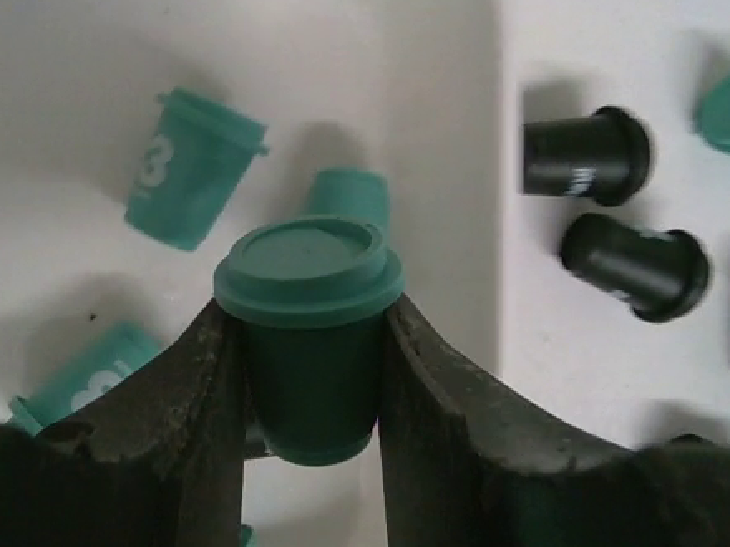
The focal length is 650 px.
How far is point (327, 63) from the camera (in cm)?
22.1
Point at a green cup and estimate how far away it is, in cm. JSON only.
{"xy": [312, 284], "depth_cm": 11.1}
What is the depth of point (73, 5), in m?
0.198
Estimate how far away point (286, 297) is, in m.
0.111
